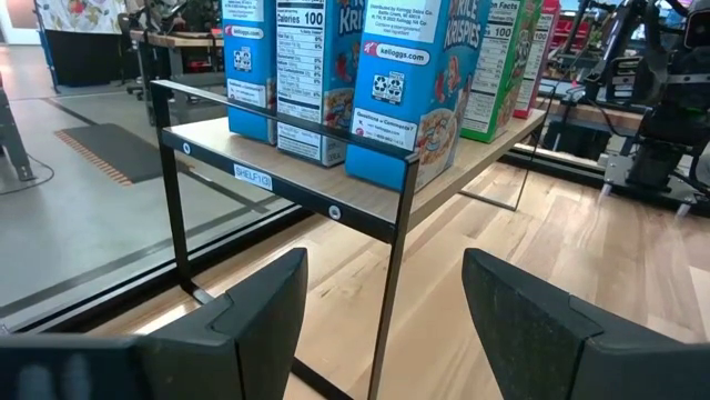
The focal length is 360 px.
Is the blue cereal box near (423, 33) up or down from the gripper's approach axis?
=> Up.
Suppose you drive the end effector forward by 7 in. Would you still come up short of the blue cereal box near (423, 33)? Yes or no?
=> No.
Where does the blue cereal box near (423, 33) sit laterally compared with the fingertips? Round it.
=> Right 0.02 m.
